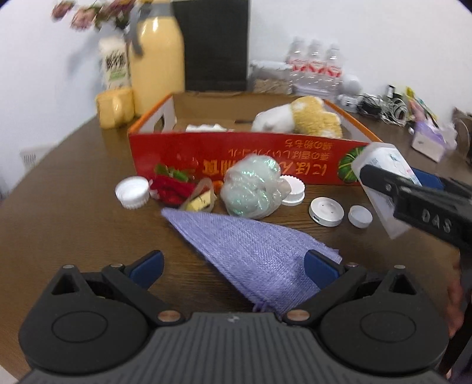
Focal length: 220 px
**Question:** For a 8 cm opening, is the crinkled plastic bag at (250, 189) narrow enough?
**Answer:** Yep

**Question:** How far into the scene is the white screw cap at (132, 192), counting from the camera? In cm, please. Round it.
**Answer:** 23 cm

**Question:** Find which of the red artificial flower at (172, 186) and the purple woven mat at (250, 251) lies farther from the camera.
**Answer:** The red artificial flower

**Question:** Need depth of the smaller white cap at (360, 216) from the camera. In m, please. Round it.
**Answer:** 0.22 m

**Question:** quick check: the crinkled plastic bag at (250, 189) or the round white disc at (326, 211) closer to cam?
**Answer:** The crinkled plastic bag

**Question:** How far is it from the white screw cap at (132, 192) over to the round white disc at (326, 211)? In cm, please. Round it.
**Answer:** 21 cm

